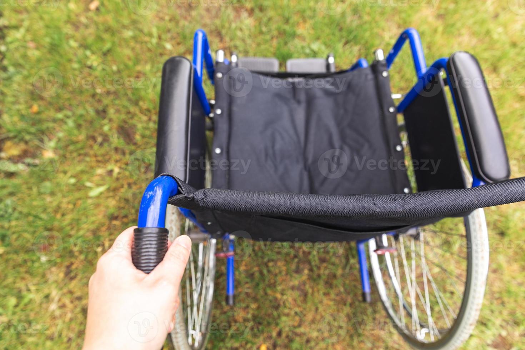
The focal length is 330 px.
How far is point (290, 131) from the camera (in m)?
0.749
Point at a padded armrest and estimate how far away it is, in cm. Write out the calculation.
Pixel: (180, 124)
Opposite edges: (177, 56), (186, 182)
Size in pixels = sqrt((186 - 177)^2 + (182 - 56)^2) = 126 px
Actual size ≈ 20.4 cm
Distance from the camera = focal length * actual size / size in pixels = 330 * 20.4 / 126 = 53.4 cm
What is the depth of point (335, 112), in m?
0.764
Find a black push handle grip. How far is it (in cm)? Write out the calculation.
Pixel: (148, 248)
Opposite edges: (141, 270), (155, 227)
Size in pixels = sqrt((155 - 141)^2 + (270 - 227)^2) = 45 px
Actual size ≈ 5.5 cm
Distance from the camera = focal length * actual size / size in pixels = 330 * 5.5 / 45 = 40.3 cm
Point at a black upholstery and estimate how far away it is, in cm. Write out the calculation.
Pixel: (306, 133)
Opposite edges: (215, 126), (399, 140)
Size in pixels = sqrt((399 - 215)^2 + (140 - 126)^2) = 185 px
Actual size ≈ 41.2 cm
Distance from the camera = focal length * actual size / size in pixels = 330 * 41.2 / 185 = 73.5 cm
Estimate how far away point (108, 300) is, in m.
0.388
